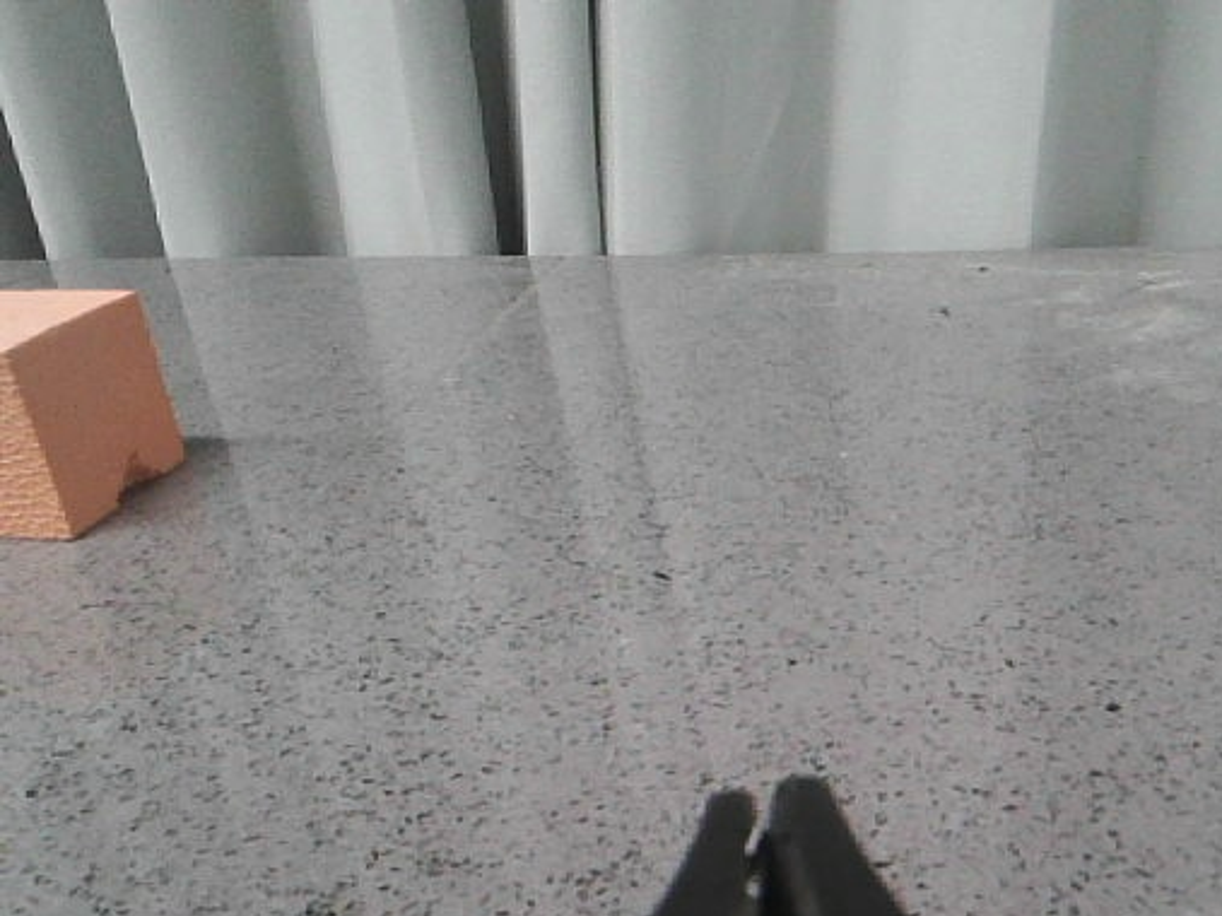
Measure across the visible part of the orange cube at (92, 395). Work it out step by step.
Physical span ≈ 7.5 cm
Endpoints: (92, 290), (92, 526)
Apparent span = 526 - 290 = 236 px
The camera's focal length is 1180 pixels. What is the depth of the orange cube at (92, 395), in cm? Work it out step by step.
Depth = focal length · physical span / apparent span = 1180 · 7.5 / 236 = 37.5 cm
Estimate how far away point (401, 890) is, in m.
0.226
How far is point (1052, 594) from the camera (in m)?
0.313
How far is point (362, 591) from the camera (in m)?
0.328
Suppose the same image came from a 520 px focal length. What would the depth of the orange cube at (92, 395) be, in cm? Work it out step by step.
Depth = focal length · physical span / apparent span = 520 · 7.5 / 236 = 16.5 cm
